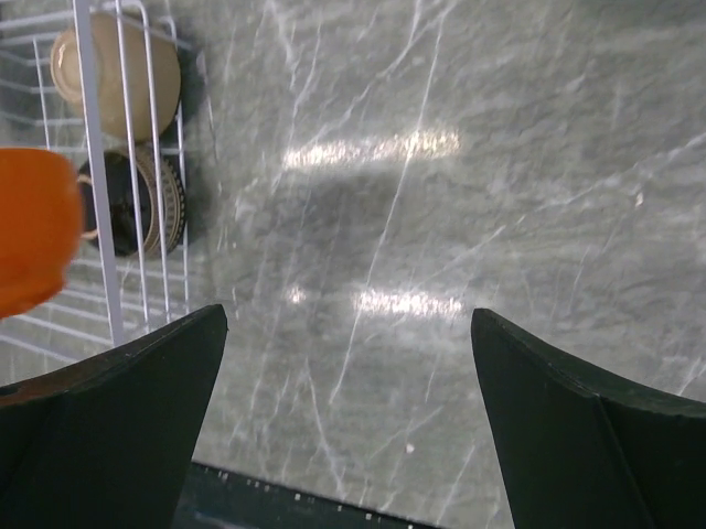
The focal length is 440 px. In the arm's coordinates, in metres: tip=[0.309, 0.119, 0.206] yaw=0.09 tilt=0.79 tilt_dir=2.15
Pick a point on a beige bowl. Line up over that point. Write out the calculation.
Beige bowl: pixel (64, 50)
Where the gripper would land: (471, 241)
Offset right in the image ≈ -0.314 m
Offset up in the image ≈ 0.149 m
Image right, in the arm's axes = (cos(yaw), sin(yaw)) = (cos(0.09), sin(0.09)) = (0.996, 0.090)
Image up, in the arm's axes = (-sin(yaw), cos(yaw)) = (-0.090, 0.996)
Move = offset right × image right + offset up × image up = -0.314 × (0.996, 0.090) + 0.149 × (-0.090, 0.996) = (-0.326, 0.120) m
Goal = tip + move = (0.309, 0.119) + (-0.326, 0.120) = (-0.017, 0.239) m
Distance to move = √((-0.326)² + 0.120²) = 0.347 m
Already lined up (within 0.02 m)? 0.347 ≥ 0.02, so no
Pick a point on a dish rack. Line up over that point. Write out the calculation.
Dish rack: pixel (114, 300)
Where the gripper would land: (471, 241)
Offset right in the image ≈ -0.244 m
Offset up in the image ≈ -0.045 m
Image right, in the arm's axes = (cos(yaw), sin(yaw)) = (cos(0.09), sin(0.09)) = (0.996, 0.090)
Image up, in the arm's axes = (-sin(yaw), cos(yaw)) = (-0.090, 0.996)
Move = offset right × image right + offset up × image up = -0.244 × (0.996, 0.090) + (-0.045) × (-0.090, 0.996) = (-0.239, -0.067) m
Goal = tip + move = (0.309, 0.119) + (-0.239, -0.067) = (0.070, 0.052) m
Distance to move = √((-0.239)² + (-0.067)²) = 0.248 m
Already lined up (within 0.02 m)? 0.248 ≥ 0.02, so no
